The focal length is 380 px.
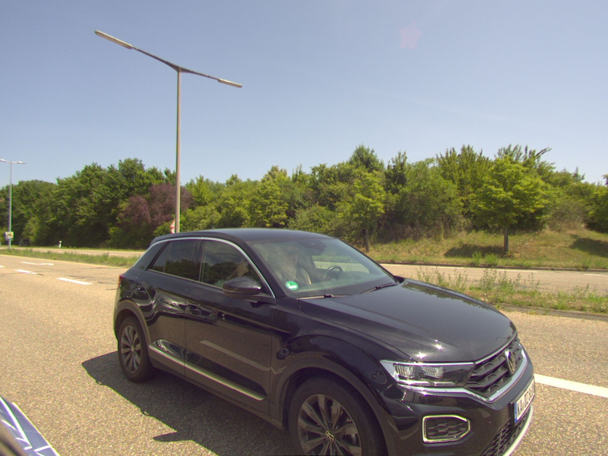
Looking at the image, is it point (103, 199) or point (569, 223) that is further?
point (103, 199)

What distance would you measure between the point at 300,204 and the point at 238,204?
273 inches

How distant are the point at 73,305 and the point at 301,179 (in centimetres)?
3624

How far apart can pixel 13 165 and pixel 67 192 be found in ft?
97.8

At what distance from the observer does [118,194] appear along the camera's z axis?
181 feet

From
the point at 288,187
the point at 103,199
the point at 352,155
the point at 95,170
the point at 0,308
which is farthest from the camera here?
the point at 95,170

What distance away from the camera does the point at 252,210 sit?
114ft

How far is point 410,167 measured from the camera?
32102 millimetres

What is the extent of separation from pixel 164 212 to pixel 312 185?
68.8ft

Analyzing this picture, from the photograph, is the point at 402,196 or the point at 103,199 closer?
the point at 402,196

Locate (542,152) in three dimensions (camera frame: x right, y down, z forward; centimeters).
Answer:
(2278, -698, 3561)

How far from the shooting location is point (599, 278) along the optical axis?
1226 cm

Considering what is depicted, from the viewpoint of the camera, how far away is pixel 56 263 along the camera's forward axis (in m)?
23.0

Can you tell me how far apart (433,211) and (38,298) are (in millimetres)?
27109

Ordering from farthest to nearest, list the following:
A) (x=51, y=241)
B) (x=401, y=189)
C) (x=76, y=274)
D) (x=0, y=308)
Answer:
(x=51, y=241) → (x=401, y=189) → (x=76, y=274) → (x=0, y=308)

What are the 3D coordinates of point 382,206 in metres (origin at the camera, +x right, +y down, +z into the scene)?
(5.84, -1.54, 27.91)

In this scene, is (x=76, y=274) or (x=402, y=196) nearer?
(x=76, y=274)

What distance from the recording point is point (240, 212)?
37.2 m

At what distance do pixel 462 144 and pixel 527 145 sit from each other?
7.29 metres

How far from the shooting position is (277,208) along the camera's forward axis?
34.9 metres

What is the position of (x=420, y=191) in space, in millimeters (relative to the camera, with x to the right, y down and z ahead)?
(9170, -2795, 29665)

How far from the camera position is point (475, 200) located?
29.8 m

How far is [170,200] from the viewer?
4784cm
